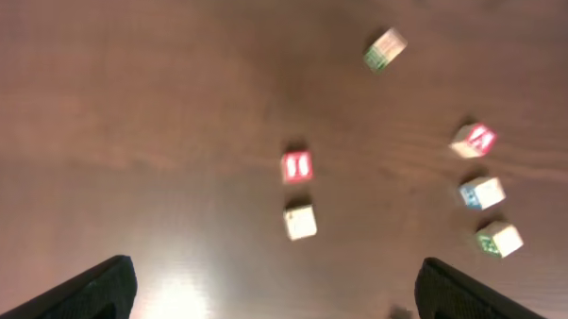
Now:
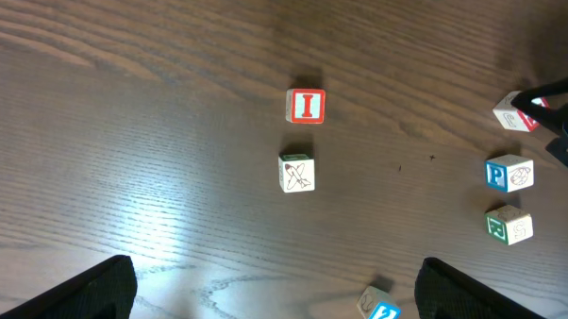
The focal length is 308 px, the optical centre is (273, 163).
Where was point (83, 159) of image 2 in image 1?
[128, 238]
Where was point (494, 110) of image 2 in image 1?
[451, 145]
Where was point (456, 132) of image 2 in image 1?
[426, 167]
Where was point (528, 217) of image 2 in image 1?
[512, 227]
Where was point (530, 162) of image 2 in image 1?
[495, 180]
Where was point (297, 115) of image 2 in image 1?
[290, 175]
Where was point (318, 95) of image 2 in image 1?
[304, 157]
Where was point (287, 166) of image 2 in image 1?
[290, 217]
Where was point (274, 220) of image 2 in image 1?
[289, 267]
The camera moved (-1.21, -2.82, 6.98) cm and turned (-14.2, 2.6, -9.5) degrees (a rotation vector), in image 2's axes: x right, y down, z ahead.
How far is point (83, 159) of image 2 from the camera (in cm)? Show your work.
Same point in image 1: (128, 238)
Lens distortion: small
Without the rotation = (128, 238) rotated by (14.2, -2.6, 9.5) degrees = (109, 135)
Disparity in x = 109 − 83 = 26 px
Pixels from centre = 109 − 273 = -164 px
Depth = (focal length × move right − pixels from centre × move ahead) ÷ disparity = (308 × (-1.21) − (-164) × 6.98) ÷ 26 = (-372.68 − (-1144.72)) ÷ 26 = 772.04 ÷ 26 = 29.7 cm
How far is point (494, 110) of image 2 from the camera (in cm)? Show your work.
Same point in image 1: (451, 145)
Lens distortion: small
Without the rotation = (451, 145) rotated by (14.2, -2.6, 9.5) degrees = (445, 97)
Disparity in x = 445 − 494 = -49 px
Pixels from centre = 445 − 273 = 172 px
Depth = (focal length × move right − pixels from centre × move ahead) ÷ disparity = (308 × (-1.21) − 172 × 6.98) ÷ (-49) = (-372.68 − 1200.56) ÷ (-49) = -1573.24 ÷ (-49) = 32.1 cm
